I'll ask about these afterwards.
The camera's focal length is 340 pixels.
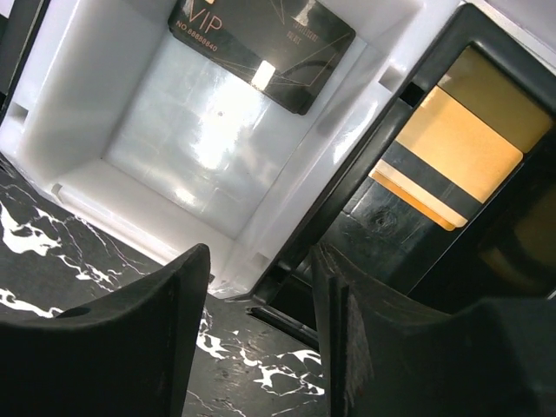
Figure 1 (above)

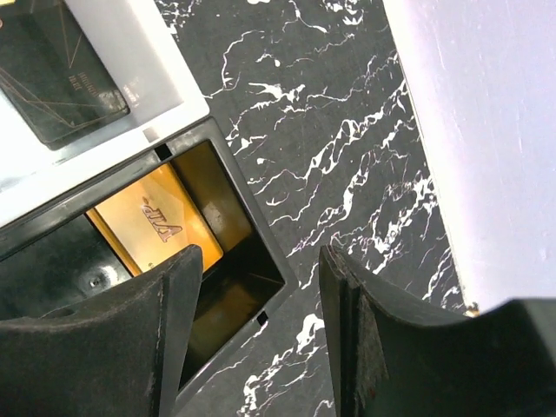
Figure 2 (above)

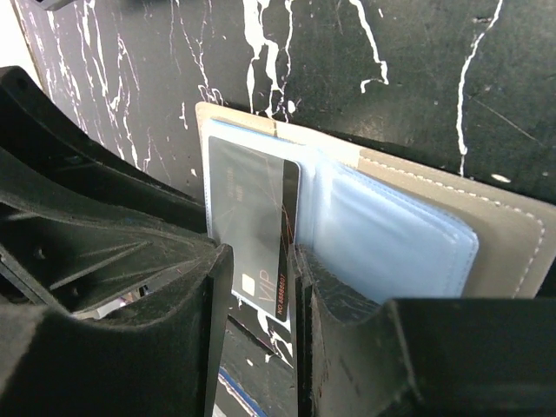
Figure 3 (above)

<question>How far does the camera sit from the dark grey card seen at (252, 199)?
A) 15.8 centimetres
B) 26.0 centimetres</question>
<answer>A) 15.8 centimetres</answer>
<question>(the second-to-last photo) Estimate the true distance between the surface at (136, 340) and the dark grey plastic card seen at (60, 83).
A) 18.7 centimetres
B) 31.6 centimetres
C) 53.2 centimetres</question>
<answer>A) 18.7 centimetres</answer>
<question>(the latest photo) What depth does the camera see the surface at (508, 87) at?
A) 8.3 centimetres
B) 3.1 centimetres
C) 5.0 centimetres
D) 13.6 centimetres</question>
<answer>A) 8.3 centimetres</answer>
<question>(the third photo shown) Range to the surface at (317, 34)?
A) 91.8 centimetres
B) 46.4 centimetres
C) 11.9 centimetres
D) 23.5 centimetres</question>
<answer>C) 11.9 centimetres</answer>
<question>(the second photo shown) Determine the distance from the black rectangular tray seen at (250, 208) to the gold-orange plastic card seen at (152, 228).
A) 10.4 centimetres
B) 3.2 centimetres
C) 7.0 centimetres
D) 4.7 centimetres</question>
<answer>C) 7.0 centimetres</answer>
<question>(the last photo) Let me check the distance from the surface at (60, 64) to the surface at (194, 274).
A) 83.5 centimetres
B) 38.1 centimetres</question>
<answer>B) 38.1 centimetres</answer>
